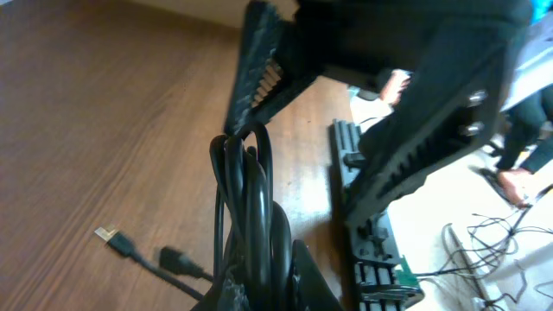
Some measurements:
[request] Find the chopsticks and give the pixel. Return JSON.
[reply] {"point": null}
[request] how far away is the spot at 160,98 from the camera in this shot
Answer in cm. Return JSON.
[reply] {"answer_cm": 52.5}
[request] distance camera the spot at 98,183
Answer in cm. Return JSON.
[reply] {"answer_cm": 37.6}
